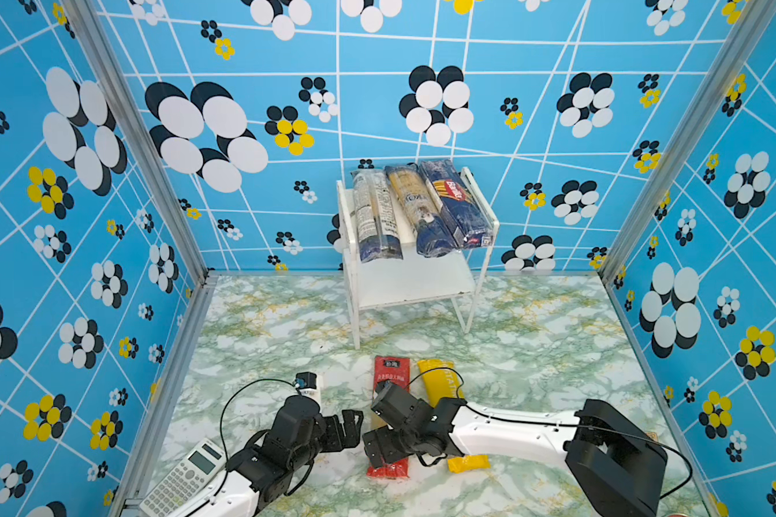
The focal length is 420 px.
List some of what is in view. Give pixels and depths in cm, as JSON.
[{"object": "blue Barilla spaghetti box", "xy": [456, 198], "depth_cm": 83.1}]
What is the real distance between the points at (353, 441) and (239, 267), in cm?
72.2
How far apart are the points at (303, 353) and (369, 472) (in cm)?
34.7
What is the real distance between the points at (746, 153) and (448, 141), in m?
0.564
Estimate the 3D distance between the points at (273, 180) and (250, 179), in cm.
5.4
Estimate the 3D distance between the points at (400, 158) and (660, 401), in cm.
85.2
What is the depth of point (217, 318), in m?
1.127
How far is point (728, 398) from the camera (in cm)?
84.3
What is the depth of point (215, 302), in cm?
116.4
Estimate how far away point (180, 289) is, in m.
1.174
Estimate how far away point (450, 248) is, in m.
0.772
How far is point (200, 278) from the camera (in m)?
1.243
